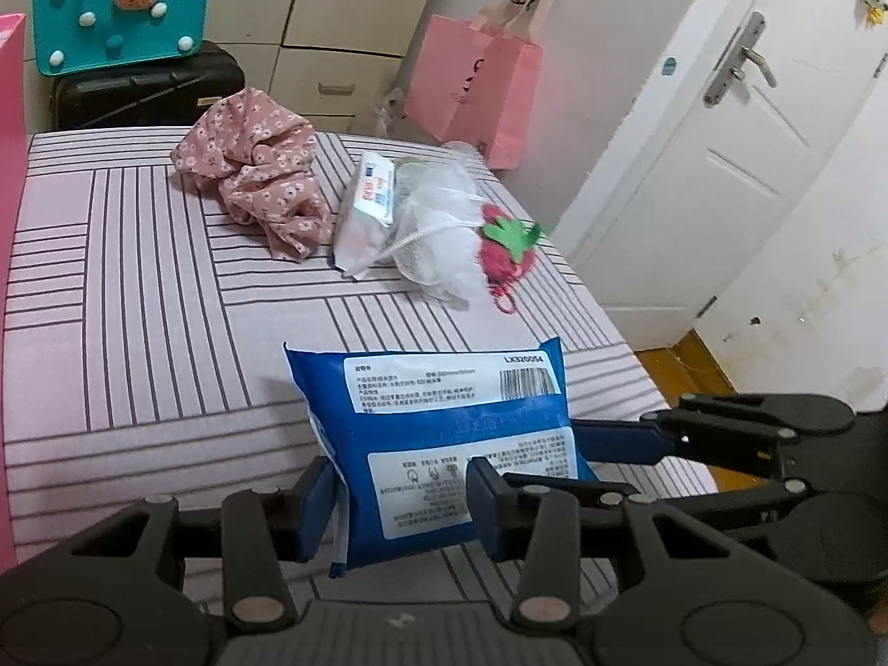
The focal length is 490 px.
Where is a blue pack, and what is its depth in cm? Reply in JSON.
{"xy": [401, 424], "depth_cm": 17.0}
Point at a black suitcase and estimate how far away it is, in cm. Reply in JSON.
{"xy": [172, 91], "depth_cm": 67.4}
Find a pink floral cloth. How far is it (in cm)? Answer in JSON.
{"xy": [249, 147], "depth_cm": 23.8}
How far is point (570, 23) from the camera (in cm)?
69.7
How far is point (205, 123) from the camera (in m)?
0.243
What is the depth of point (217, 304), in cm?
23.0
